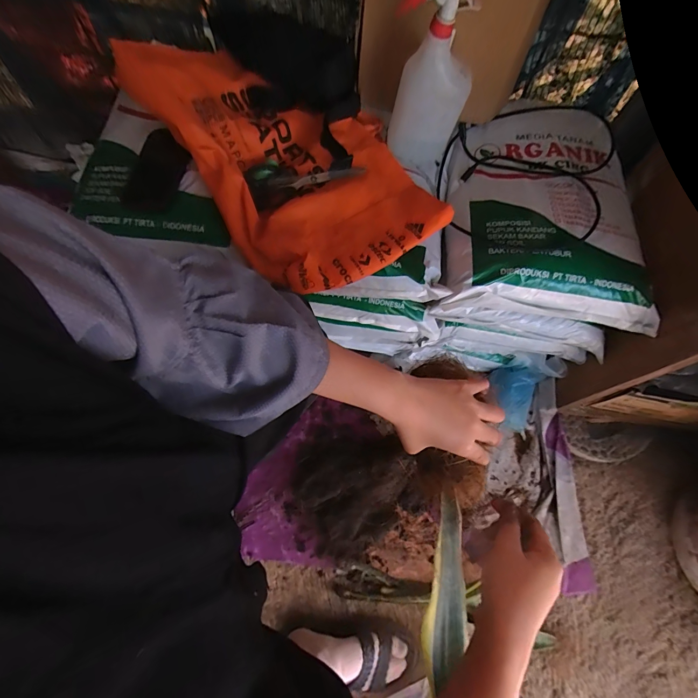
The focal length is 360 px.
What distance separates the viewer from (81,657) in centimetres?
15.1

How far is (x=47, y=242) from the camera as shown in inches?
7.87

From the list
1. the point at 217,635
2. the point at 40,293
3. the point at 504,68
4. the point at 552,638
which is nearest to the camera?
the point at 40,293

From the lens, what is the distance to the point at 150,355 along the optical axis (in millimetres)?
265

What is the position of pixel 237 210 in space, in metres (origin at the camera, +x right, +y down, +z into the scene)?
(-0.162, -0.202, 0.527)

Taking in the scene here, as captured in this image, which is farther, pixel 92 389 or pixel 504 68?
pixel 504 68

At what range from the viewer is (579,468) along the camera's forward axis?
79.9cm

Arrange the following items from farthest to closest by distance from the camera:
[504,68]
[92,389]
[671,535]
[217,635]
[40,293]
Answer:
[671,535], [504,68], [217,635], [92,389], [40,293]

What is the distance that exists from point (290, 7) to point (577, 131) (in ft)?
1.772

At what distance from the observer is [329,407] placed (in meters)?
0.787

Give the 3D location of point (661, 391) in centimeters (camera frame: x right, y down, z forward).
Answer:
(54.5, 7.5, 63.2)

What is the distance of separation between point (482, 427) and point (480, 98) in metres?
0.538

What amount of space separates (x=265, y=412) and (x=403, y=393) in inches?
5.14

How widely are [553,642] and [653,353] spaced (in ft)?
1.806

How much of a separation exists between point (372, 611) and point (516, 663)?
498 mm

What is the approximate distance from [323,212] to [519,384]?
1.807 feet

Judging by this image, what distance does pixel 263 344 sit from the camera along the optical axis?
1.005 feet

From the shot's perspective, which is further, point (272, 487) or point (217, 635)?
point (272, 487)

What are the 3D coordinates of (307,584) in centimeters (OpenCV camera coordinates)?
(-7.8, 43.9, 67.6)

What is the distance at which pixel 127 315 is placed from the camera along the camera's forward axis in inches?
9.41

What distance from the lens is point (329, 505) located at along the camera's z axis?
70.5 centimetres

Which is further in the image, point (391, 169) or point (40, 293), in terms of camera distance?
point (391, 169)

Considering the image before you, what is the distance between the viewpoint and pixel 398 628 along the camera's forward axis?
65.9 cm
